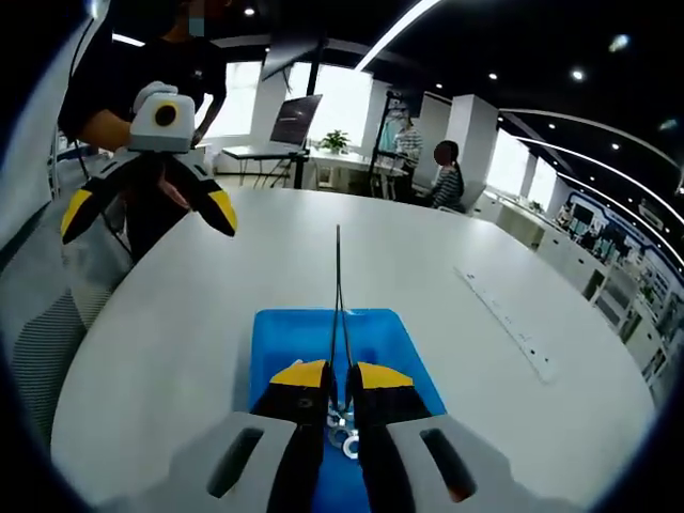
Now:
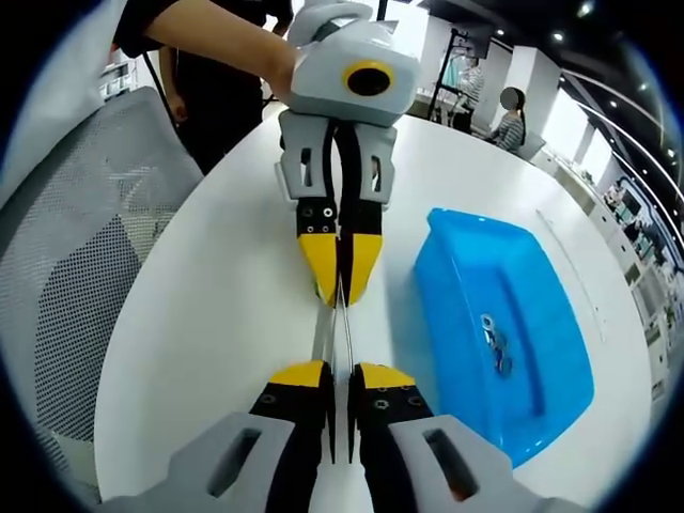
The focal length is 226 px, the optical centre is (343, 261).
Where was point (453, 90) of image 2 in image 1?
[389, 154]
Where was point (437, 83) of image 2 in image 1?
[374, 150]
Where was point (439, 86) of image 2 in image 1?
[376, 152]
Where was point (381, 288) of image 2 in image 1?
[230, 370]
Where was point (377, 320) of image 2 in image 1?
[222, 395]
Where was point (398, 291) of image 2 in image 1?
[244, 373]
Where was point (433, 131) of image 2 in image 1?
[348, 205]
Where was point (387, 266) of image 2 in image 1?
[240, 352]
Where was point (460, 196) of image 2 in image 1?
[345, 274]
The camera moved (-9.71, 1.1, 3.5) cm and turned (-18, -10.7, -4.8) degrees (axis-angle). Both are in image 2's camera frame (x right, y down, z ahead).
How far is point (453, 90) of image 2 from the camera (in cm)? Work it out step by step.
Match in image 1: (389, 154)
Lens distortion: too large to triangulate
Depth by eye ≈ 126.7 cm
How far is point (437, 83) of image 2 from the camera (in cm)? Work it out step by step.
Match in image 1: (374, 150)
Lens distortion: too large to triangulate
Depth by eye ≈ 126.0 cm
